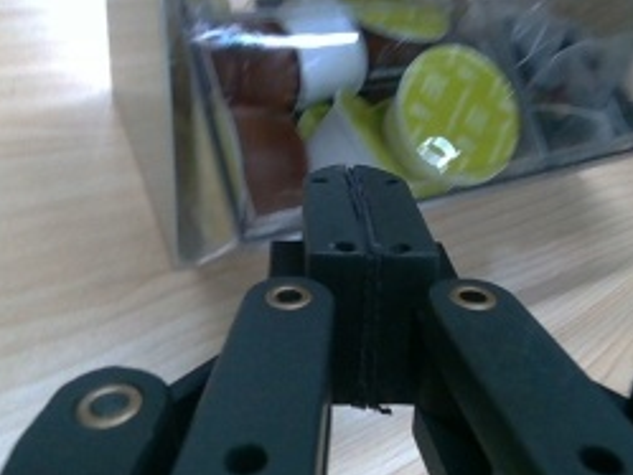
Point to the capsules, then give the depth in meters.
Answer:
(453, 110), 0.207 meters

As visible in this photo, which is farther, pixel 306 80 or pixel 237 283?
pixel 237 283

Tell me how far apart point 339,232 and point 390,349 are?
0.83 inches

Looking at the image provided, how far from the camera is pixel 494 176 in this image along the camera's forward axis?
0.691 feet

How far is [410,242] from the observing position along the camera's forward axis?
9.2cm

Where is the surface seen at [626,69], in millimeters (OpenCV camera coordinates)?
(166, -90, 292)

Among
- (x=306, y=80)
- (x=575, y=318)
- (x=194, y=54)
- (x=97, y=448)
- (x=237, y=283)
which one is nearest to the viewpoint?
(x=97, y=448)

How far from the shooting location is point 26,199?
0.826 feet

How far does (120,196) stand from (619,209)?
11.49 inches

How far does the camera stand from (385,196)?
11.2cm

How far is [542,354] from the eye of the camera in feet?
0.217

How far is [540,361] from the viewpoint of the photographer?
6.5 centimetres

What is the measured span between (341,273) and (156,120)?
0.151 meters

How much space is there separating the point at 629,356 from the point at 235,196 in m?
0.221

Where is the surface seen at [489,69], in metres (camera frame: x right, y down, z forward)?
(0.068, -0.066, 0.216)

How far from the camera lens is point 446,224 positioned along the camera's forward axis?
0.986ft

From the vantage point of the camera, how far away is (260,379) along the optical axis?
0.062 m

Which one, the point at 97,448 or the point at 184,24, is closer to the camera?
the point at 97,448
